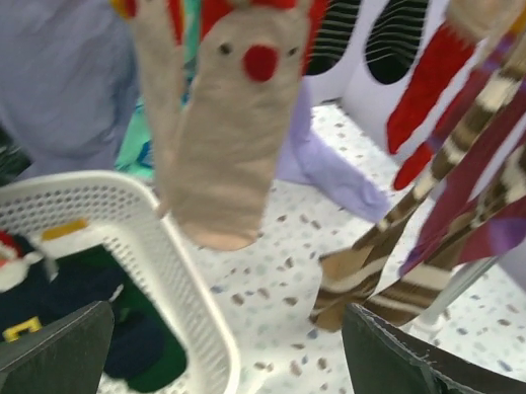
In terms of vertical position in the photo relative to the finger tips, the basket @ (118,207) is further up.
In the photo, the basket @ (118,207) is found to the left of the gripper.
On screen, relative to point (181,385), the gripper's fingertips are higher.
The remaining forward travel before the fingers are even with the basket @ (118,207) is 32.6 centimetres.
